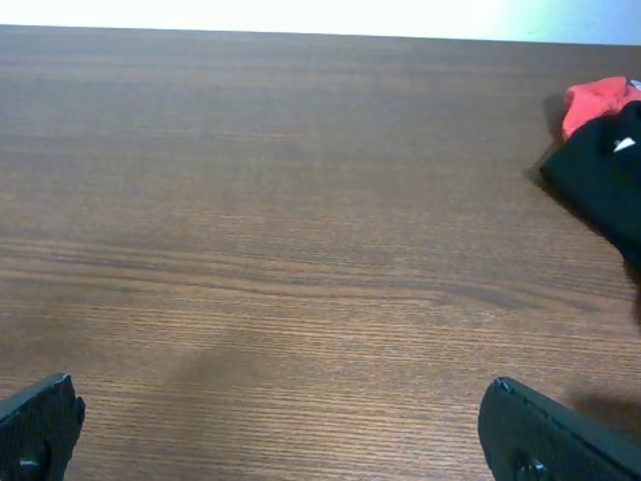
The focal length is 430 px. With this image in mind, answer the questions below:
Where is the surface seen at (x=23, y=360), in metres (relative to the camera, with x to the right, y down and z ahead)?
(-0.167, 0.067, 0.227)

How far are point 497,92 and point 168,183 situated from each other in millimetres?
361

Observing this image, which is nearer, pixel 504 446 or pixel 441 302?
pixel 504 446

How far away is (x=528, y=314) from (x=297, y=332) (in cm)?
14.5

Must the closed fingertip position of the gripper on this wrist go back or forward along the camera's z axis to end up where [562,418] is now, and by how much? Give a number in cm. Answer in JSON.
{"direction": "back", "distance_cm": 1.9}

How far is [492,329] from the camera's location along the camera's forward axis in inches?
10.73

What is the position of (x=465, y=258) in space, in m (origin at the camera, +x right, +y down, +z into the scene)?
(0.099, 0.013, 0.312)

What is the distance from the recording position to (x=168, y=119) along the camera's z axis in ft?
1.325

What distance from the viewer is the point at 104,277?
0.891 ft

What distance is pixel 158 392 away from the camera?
0.734ft

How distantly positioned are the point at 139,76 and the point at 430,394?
1.406 ft

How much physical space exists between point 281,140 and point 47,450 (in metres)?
0.341

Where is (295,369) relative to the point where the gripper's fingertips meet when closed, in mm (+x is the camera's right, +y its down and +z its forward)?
(-5, 37, 147)

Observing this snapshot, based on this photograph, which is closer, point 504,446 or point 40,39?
point 504,446

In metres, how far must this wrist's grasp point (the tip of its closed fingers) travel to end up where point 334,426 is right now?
0.142

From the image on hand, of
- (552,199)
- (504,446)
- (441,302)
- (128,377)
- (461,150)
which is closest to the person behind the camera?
(504,446)

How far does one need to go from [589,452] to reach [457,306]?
22.0cm

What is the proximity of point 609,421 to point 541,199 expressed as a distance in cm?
17.9

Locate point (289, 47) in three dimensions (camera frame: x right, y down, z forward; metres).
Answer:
(-0.040, -0.237, 0.528)

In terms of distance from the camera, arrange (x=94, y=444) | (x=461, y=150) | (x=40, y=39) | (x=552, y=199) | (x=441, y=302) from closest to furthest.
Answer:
(x=94, y=444)
(x=441, y=302)
(x=552, y=199)
(x=461, y=150)
(x=40, y=39)

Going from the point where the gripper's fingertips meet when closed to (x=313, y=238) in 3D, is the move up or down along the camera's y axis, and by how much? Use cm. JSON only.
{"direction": "up", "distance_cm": 3.6}

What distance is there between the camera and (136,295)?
0.264m

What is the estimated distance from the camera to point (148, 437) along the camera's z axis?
0.682 feet

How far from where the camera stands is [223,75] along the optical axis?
47.0cm

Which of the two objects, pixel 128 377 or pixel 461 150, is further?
pixel 461 150

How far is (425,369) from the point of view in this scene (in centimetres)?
24.9

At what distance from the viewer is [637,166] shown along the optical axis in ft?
1.148
